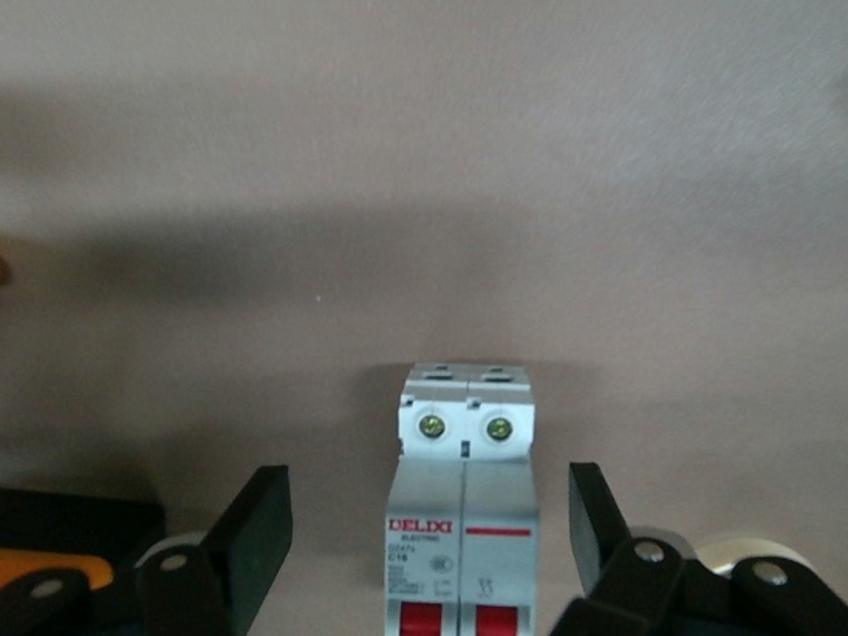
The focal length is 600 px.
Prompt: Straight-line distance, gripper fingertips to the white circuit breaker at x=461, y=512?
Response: 2.7 centimetres

